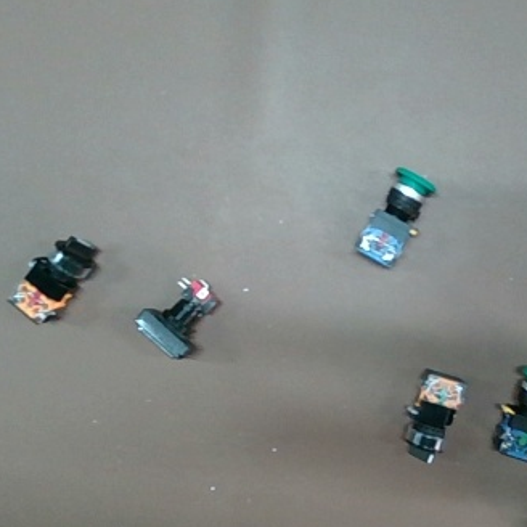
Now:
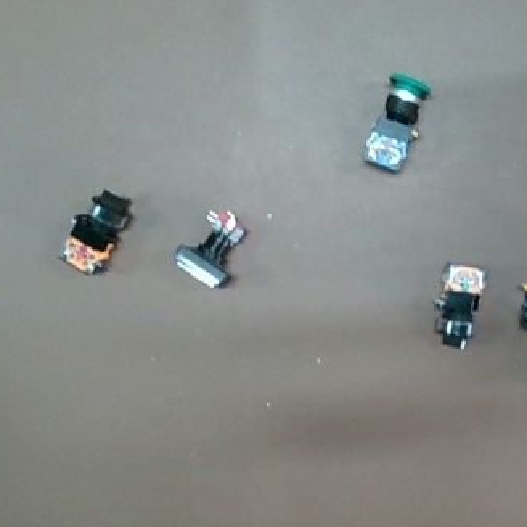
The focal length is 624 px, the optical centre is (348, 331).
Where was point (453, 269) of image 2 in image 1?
[432, 379]
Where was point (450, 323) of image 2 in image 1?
[420, 435]
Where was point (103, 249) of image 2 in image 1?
[59, 299]
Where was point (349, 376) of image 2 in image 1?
[304, 472]
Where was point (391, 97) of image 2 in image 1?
[393, 190]
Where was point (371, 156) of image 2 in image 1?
[364, 248]
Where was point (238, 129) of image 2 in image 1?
[227, 194]
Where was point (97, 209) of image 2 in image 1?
[58, 256]
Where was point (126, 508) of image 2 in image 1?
out of view
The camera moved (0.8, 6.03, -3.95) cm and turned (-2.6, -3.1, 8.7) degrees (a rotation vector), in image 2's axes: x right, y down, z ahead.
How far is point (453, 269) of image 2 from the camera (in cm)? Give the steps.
In image 1: (432, 379)
Lens distortion: small
Without the rotation = (432, 379) rotated by (2.6, 3.1, -8.7) degrees = (471, 335)
Parallax in y = 335 - 269 = 66 px
Pixels from centre = 335 - 331 = 4 px
Depth = (focal length * move down - pixels from centre * move ahead) / parallax = (624 * 6.03 - 4 * (-3.95)) / 66 = (3762.72 - (-15.8)) / 66 = 3778.52 / 66 = 57.3 cm
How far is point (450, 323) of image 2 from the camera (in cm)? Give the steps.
In image 1: (420, 435)
Lens distortion: small
Without the rotation = (420, 435) rotated by (2.6, 3.1, -8.7) degrees = (467, 392)
Parallax in y = 392 - 323 = 69 px
Pixels from centre = 392 - 331 = 61 px
Depth = (focal length * move down - pixels from centre * move ahead) / parallax = (624 * 6.03 - 61 * (-3.95)) / 69 = (3762.72 - (-240.95)) / 69 = 4003.67 / 69 = 58.0 cm
